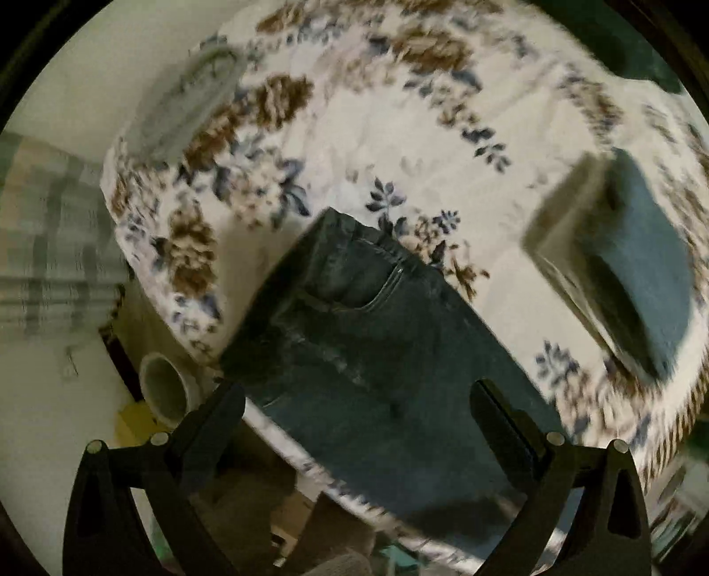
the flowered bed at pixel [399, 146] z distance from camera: 32.2 centimetres.
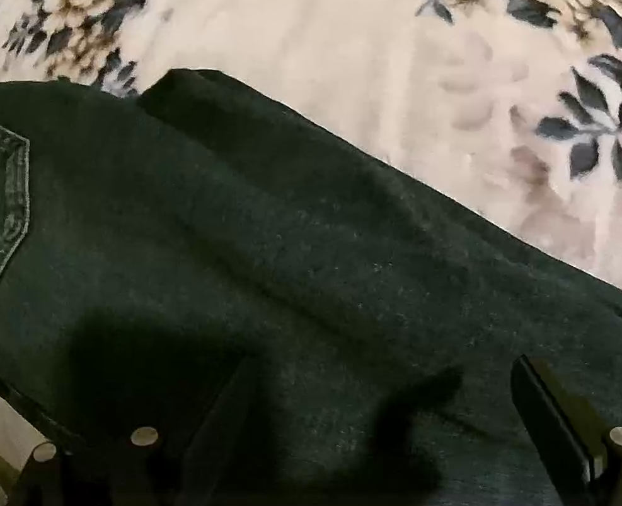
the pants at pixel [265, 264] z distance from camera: 14.6 centimetres.
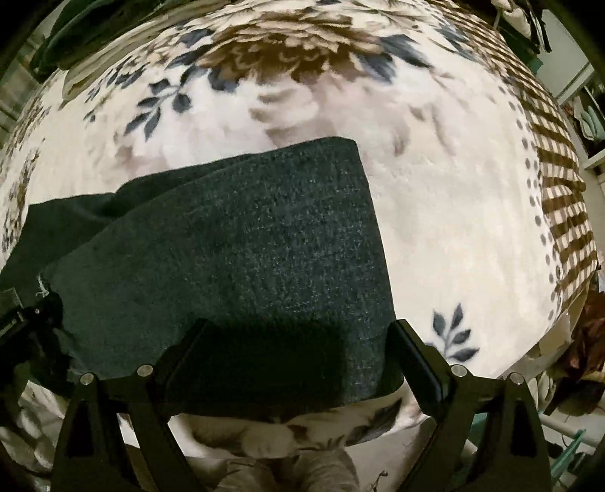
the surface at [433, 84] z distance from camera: 12.0 centimetres.
